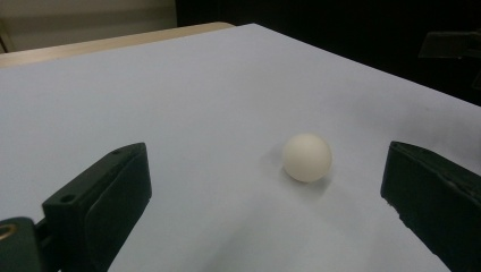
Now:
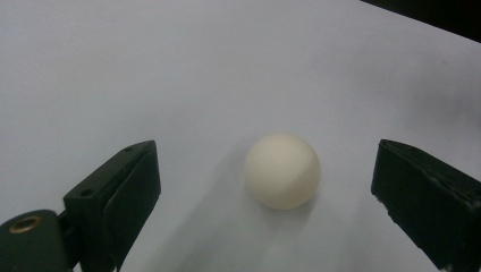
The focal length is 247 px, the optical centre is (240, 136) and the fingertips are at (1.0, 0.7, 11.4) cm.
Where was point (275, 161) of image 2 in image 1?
[303, 147]
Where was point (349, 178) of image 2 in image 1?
[354, 176]
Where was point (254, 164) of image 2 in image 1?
[290, 149]
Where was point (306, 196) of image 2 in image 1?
[322, 174]
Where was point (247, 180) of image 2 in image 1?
[284, 160]
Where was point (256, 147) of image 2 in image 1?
[291, 141]
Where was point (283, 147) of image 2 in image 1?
[308, 140]
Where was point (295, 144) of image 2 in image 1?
[316, 139]
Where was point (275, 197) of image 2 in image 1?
[302, 171]
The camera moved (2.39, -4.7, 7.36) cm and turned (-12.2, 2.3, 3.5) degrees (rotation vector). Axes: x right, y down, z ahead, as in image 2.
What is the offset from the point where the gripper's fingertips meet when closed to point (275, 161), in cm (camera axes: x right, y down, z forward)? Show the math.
Same point in image 1: (303, 147)
Lens distortion: small
Corrected for the turn = (303, 147) rotated by (12.2, -2.3, -3.5) degrees = (292, 91)
Shift in y = 91 - 161 = -70 px
Pixels from centre = 91 - 136 = -45 px
Depth = (focal length * move down - pixels from centre * move ahead) / shift = (247 * (-4.7) - (-45) * 7.36) / (-70) = (-1160.9 - (-331.2)) / (-70) = -829.7 / (-70) = 11.9 cm
Right of the camera = (x - centre x) * depth / focal length = (275 - 240) * 11.9 / 247 = 1.7 cm
Down from the camera = (y - centre y) * depth / focal length = (161 - 136) * 11.9 / 247 = 1.2 cm
From the fingertips = (right, down, depth) - fingertips = (1.7, 1.2, 11.9) - (1.0, 0.7, 11.4) = (0.7, 0.5, 0.5) cm
Would closing now pinch that exact spot? yes
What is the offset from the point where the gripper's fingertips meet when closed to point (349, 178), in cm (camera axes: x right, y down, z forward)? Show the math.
Same point in image 1: (354, 176)
Lens distortion: small
Corrected for the turn = (354, 176) rotated by (12.2, -2.3, -3.5) degrees = (342, 116)
Shift in y = 116 - 178 = -62 px
Pixels from centre = 116 - 136 = -20 px
Depth = (focal length * move down - pixels from centre * move ahead) / shift = (247 * (-4.7) - (-20) * 7.36) / (-62) = (-1160.9 - (-147.2)) / (-62) = -1013.7 / (-62) = 16.4 cm
Right of the camera = (x - centre x) * depth / focal length = (349 - 240) * 16.4 / 247 = 7.2 cm
Down from the camera = (y - centre y) * depth / focal length = (178 - 136) * 16.4 / 247 = 2.8 cm
From the fingertips = (right, down, depth) - fingertips = (7.2, 2.8, 16.4) - (1.0, 0.7, 11.4) = (6.2, 2.1, 5.0) cm
Would closing now pinch that exact spot? no
